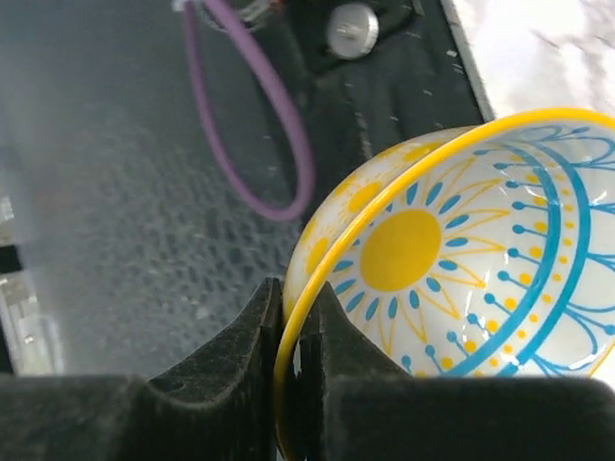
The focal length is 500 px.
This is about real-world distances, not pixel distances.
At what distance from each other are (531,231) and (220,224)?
23.2cm

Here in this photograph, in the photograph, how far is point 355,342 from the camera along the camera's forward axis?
9.4 cm

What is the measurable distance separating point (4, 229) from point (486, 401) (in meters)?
0.620

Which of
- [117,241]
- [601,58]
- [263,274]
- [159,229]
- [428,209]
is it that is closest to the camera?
[428,209]

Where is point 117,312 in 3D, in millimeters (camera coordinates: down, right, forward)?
(72, -168, 440)

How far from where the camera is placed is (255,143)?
32.2 cm

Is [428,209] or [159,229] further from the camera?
[159,229]

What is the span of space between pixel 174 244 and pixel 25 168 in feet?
0.764

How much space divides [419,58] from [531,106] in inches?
2.45

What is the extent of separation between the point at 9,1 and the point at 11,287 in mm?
295

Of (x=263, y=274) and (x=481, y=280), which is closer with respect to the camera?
(x=481, y=280)

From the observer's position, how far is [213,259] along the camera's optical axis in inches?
14.16

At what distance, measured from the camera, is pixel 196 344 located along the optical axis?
38.3cm

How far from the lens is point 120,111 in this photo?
1.324 ft

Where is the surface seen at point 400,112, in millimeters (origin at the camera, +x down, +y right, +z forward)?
(-63, 50, 263)

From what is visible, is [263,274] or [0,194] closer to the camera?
[263,274]

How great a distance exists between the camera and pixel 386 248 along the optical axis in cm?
16.5

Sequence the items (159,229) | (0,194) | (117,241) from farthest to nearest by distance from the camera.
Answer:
(0,194) > (117,241) > (159,229)

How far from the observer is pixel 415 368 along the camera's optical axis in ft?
0.568

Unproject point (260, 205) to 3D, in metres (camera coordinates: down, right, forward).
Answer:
(-0.015, -0.028, 0.305)

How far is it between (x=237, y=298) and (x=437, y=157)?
26.9cm

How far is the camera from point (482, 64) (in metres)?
0.236

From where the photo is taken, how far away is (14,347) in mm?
570
